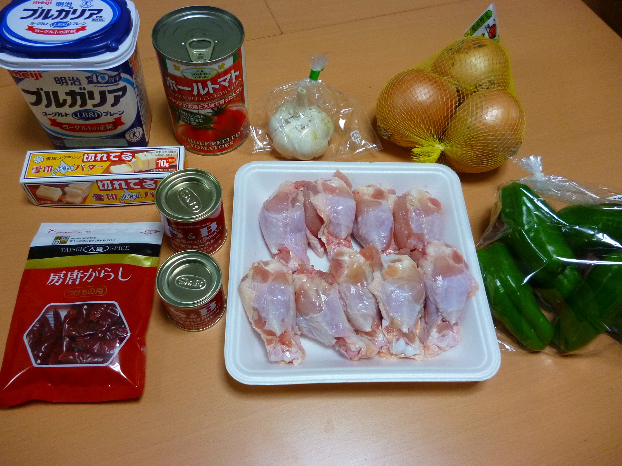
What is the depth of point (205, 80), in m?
0.433
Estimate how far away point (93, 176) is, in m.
0.441
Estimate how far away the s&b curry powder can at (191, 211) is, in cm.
42.3
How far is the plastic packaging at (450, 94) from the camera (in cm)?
51.0
